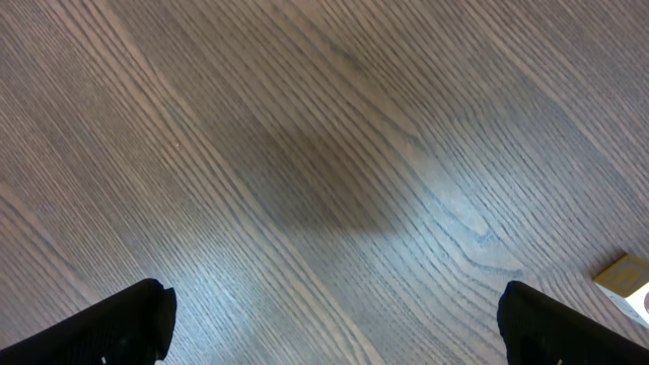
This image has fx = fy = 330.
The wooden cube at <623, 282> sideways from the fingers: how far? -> right by 8 inches
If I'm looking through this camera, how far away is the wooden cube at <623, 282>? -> 8 inches
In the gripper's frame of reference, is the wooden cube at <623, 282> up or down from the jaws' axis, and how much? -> down by 3 inches
